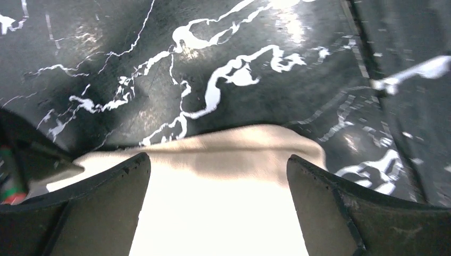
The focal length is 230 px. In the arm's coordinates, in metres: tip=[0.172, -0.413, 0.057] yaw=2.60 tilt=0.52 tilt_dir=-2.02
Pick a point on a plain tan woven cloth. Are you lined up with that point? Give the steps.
Plain tan woven cloth: at (218, 210)
Where the gripper would land: (221, 133)
Offset right in the image ~ -0.002 m
Offset up in the image ~ -0.077 m
Image right, in the arm's axes = (cos(yaw), sin(yaw)) = (cos(2.60), sin(2.60)) = (-0.857, 0.516)
Image up, in the arm's axes = (-sin(yaw), cos(yaw)) = (-0.516, -0.857)
Move = offset right * image right + offset up * image up = -0.002 * (-0.857, 0.516) + (-0.077) * (-0.516, -0.857) = (0.041, 0.065) m
Target = tip + move = (0.172, -0.413) + (0.041, 0.065) = (0.213, -0.348) m
Distance to move = sqrt(0.041**2 + 0.065**2) = 0.077 m
Lined up (within 0.02 m)? 0.077 >= 0.02, so no
